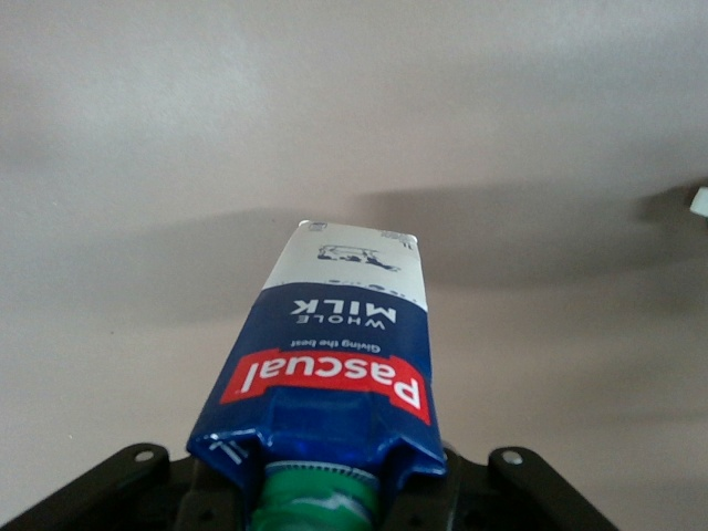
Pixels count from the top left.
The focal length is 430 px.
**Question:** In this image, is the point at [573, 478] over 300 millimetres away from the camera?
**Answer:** Yes.

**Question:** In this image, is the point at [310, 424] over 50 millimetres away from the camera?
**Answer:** Yes.

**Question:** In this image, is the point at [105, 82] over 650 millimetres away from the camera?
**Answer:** No.

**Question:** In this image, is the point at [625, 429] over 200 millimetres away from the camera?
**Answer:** Yes.

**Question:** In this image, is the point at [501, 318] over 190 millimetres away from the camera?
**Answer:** Yes.

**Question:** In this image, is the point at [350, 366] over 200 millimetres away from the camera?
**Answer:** No.

